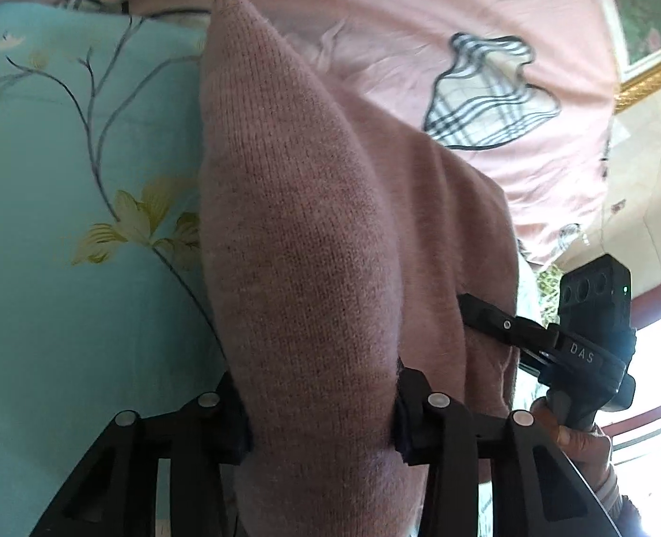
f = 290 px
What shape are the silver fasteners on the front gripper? Round
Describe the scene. A black gripper in the foreground and a second one held by a hand at the right are gripping a dusty pink knit fabric item. Below it is a turquoise sheet with a floral branch print, and a pink cloth with plaid patches is at the top. Part of a gold-framed picture shows in the upper right corner.
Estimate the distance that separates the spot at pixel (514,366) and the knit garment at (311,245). 6.5 inches
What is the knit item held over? A turquoise floral sheet
